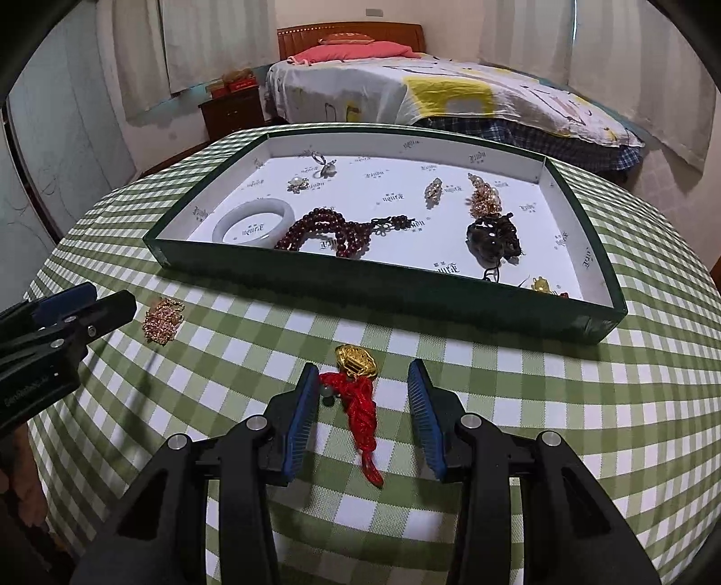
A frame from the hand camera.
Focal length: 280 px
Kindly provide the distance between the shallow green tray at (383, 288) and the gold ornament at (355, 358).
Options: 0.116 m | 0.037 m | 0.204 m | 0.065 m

0.037 m

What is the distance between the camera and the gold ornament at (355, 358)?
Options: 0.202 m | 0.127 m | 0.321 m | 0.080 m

0.127 m

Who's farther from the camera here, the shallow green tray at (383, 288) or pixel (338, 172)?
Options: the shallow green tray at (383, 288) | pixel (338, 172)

pixel (338, 172)

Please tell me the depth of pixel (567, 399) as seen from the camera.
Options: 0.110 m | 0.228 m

0.110 m

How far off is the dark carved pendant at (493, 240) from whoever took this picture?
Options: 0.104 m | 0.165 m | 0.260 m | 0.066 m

0.165 m

